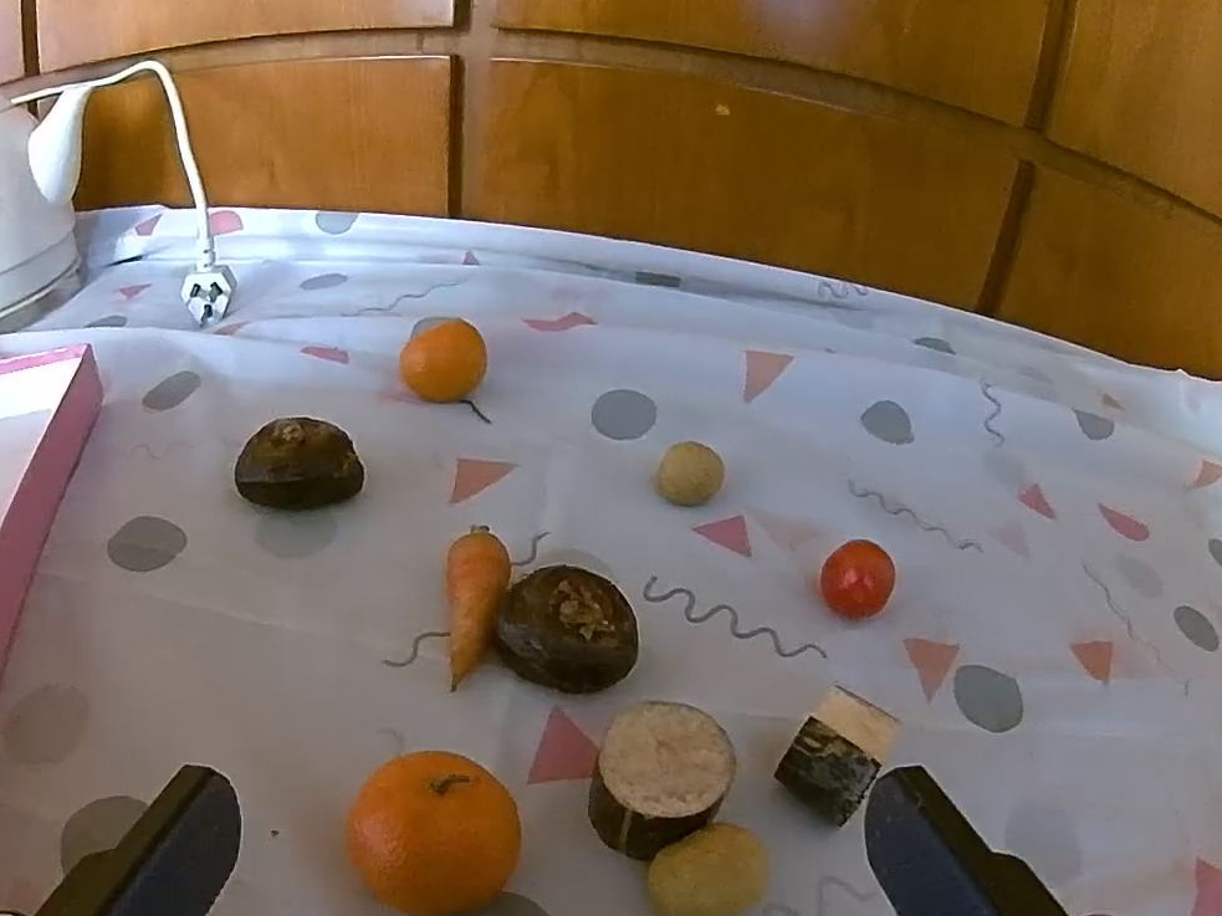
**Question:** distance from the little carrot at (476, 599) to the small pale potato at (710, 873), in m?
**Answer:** Close to 0.111 m.

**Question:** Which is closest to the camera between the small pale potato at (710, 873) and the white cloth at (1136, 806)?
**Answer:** Should be the small pale potato.

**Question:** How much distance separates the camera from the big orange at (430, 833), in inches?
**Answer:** About 6.0 in from the camera.

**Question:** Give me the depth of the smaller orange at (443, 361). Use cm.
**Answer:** About 33.2 cm.

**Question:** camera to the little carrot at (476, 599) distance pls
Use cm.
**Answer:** I'd estimate 23.5 cm.

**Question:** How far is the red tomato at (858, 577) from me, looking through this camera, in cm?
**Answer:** 25.0 cm from the camera.

